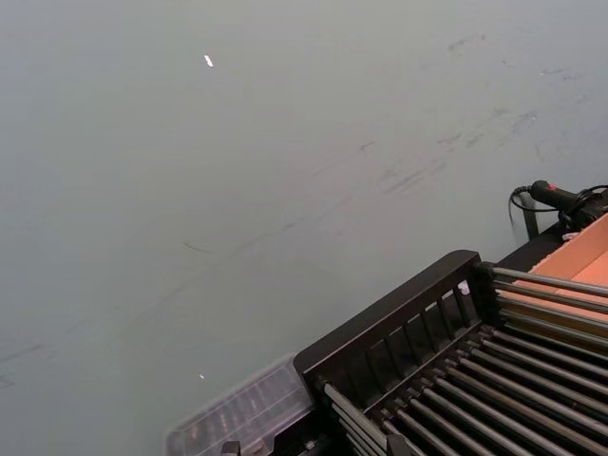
Which is at a greater distance from the camera, the spot at <256, 310> or the spot at <168, 123>?
Options: the spot at <256, 310> | the spot at <168, 123>
the spot at <256, 310>
How far back from the lens is the spot at <30, 41>?
Options: 69mm | 32mm | 325mm | 150mm
325mm
Quick sanity check: the spot at <66, 308> more than 300mm out from the camera?
Options: Yes | No
Yes
What depth does the camera see the spot at <127, 274> at?
Options: 421mm | 230mm | 125mm | 68mm
421mm
depth of the spot at <57, 397>
Options: 437mm | 726mm | 1209mm | 2011mm
437mm
What is the distance between the camera and the spot at <274, 217>?
Options: 208mm | 308mm | 456mm | 140mm
456mm
What's the straight distance from the spot at <57, 397> over to the spot at <127, 274>?
Options: 173mm | 114mm
173mm
